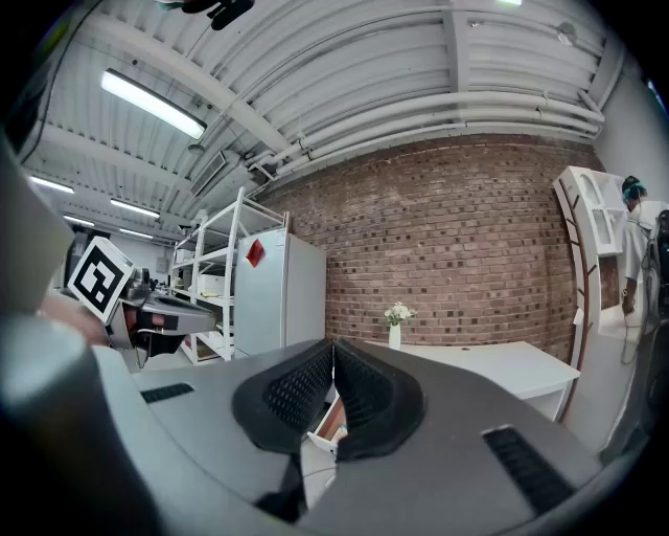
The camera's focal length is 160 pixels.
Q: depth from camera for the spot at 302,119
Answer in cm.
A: 141.2 centimetres.
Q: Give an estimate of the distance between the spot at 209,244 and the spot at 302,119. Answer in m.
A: 2.438 metres.
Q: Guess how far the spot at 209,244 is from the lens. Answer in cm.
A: 237.2 centimetres.
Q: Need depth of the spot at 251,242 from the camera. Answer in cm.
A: 108.8 centimetres.
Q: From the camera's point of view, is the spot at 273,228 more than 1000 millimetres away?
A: Yes.
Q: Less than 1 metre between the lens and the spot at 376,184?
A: No.
